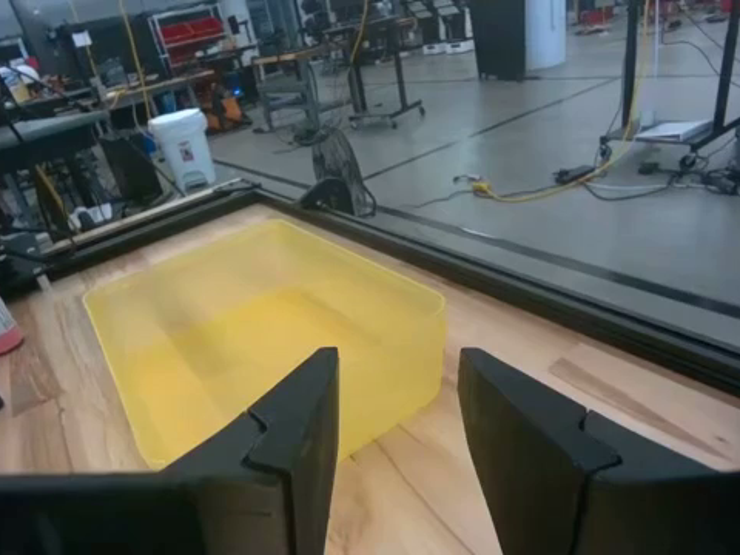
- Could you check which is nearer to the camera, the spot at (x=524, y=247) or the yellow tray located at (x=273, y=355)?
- The yellow tray located at (x=273, y=355), it seems.
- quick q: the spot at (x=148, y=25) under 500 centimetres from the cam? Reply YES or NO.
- YES
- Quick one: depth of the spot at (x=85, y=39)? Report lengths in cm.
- The camera is 294.8 centimetres from the spot at (x=85, y=39).
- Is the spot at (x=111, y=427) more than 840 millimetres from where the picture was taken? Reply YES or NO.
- NO
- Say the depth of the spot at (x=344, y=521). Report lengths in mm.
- Close to 255 millimetres.
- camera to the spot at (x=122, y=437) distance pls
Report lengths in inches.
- 13.5 inches from the camera.
